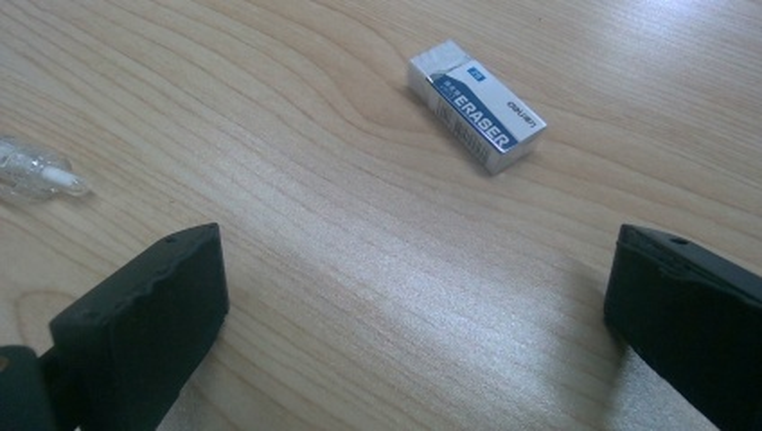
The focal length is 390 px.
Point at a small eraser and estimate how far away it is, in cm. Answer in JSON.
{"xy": [496, 124], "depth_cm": 10.9}
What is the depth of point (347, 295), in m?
0.099
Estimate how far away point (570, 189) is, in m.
0.112
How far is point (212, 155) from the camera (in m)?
0.117
